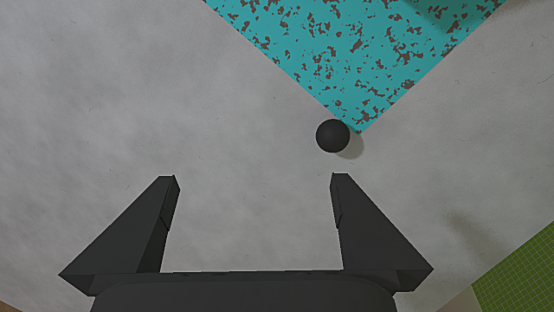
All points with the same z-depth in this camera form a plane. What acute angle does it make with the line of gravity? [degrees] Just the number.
60
